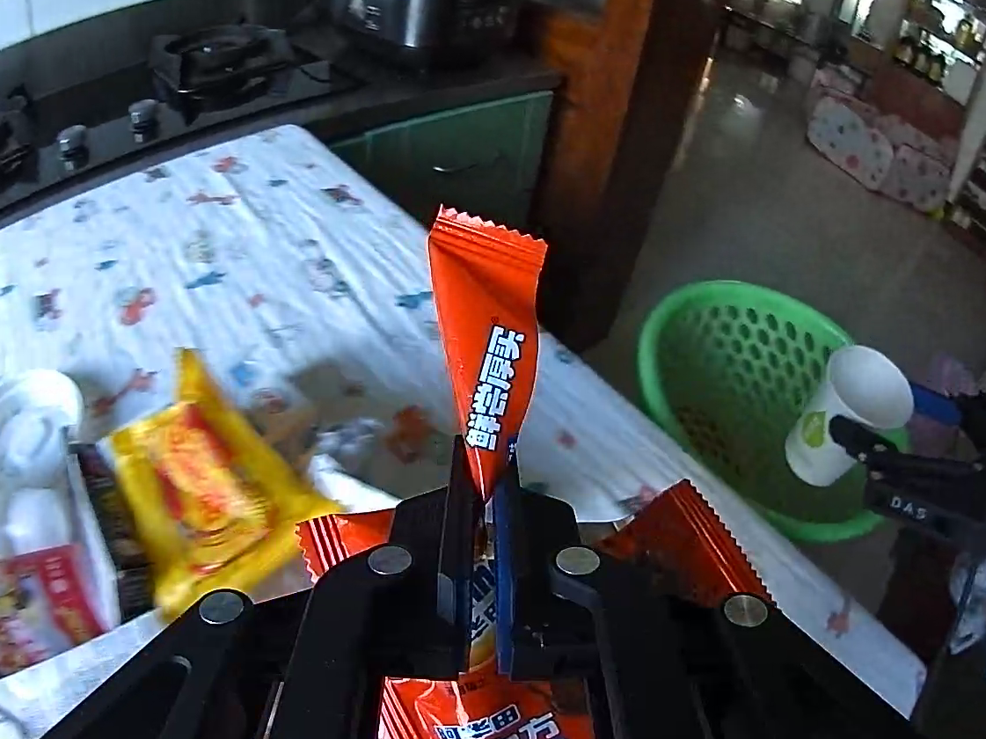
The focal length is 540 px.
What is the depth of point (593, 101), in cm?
93.1
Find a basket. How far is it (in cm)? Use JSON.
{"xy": [727, 382], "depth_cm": 54.5}
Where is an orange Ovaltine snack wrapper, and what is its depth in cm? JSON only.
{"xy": [487, 355], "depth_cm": 11.1}
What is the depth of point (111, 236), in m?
0.403
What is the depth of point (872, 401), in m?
0.296
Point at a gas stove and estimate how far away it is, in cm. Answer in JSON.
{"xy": [112, 127], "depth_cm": 59.8}
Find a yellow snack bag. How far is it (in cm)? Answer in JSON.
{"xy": [208, 487], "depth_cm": 18.1}
